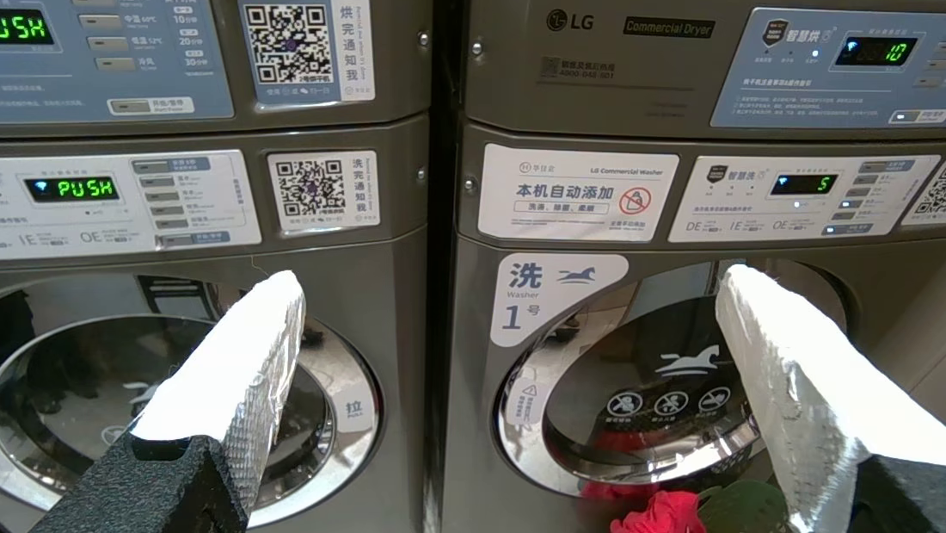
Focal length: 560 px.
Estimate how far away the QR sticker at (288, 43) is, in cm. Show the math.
Physical size ~ 6.3 cm
Opposite edges: (251, 45), (330, 41)
Apparent size = sqrt((330 - 251)**2 + (45 - 41)**2) = 79 px
Distance = focal length * physical size / apparent size = 560 * 6.3 / 79 = 44.7 cm
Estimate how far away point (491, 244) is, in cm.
61.1
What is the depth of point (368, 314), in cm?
67.6
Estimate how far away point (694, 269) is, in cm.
65.6
